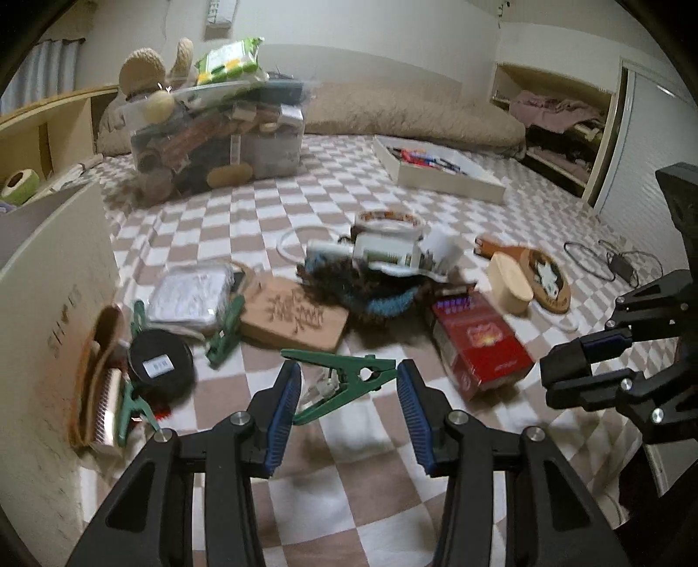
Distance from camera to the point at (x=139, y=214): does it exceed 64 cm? No
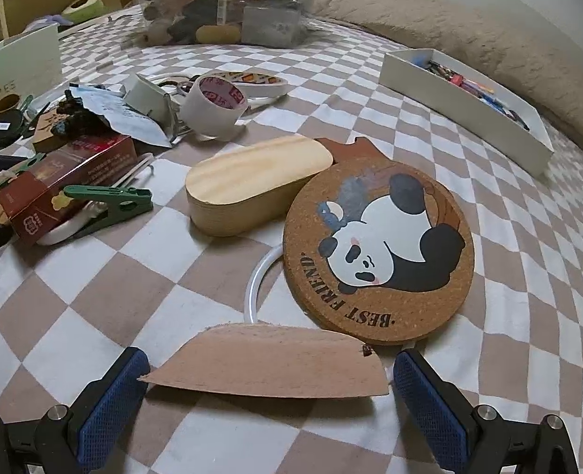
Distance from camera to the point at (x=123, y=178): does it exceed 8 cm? Yes
